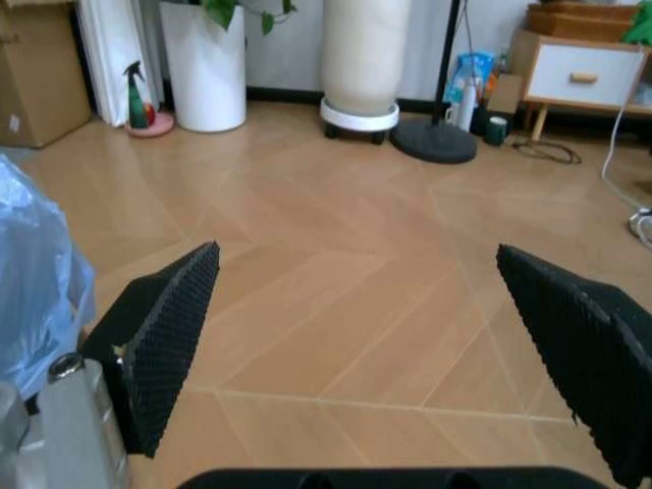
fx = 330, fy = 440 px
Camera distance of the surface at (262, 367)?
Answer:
2.2 feet
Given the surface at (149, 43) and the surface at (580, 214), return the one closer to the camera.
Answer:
the surface at (580, 214)
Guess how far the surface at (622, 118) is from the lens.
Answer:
6.1 feet
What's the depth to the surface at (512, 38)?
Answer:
5.9 feet
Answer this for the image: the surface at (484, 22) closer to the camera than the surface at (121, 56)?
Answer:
nope
